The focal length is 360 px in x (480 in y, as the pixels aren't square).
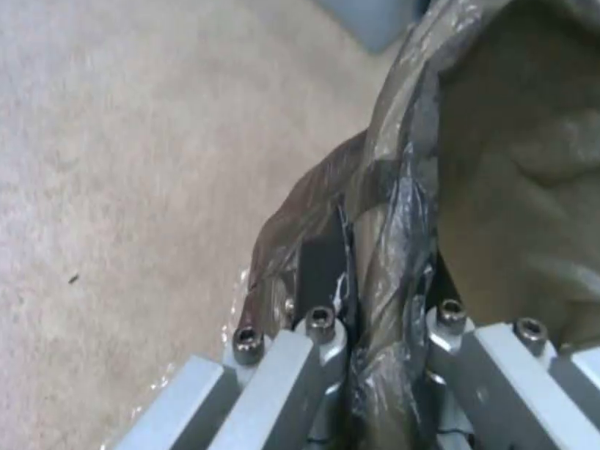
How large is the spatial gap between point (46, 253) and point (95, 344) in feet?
0.341

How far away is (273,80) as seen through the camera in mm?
600

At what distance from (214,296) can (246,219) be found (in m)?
0.094

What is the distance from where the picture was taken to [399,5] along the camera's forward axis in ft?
1.842

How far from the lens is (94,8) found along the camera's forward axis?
1.915 feet

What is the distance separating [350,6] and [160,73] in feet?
1.075

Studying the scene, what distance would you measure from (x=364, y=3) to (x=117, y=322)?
20.33 inches

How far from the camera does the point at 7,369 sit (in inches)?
14.51

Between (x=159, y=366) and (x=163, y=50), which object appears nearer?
(x=159, y=366)

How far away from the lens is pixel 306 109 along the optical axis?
23.29 inches

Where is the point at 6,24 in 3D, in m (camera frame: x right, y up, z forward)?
(-0.424, 0.218, 0.540)

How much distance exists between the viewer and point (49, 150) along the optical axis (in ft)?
1.550

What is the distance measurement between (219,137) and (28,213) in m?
0.241

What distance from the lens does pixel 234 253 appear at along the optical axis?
466 millimetres

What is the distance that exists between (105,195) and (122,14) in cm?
26.1

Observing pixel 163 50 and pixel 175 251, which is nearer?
pixel 175 251

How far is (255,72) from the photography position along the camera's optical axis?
1.965 feet

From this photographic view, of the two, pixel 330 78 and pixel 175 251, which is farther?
pixel 330 78

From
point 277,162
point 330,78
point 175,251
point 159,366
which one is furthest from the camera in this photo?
point 330,78

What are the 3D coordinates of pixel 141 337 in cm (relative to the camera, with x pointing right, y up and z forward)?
(-17.4, -9.3, 40.3)

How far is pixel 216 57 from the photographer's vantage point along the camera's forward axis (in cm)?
59.3

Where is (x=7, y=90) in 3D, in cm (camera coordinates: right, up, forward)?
(-38.9, 13.5, 49.7)

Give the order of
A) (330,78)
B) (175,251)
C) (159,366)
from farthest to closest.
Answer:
(330,78) → (175,251) → (159,366)
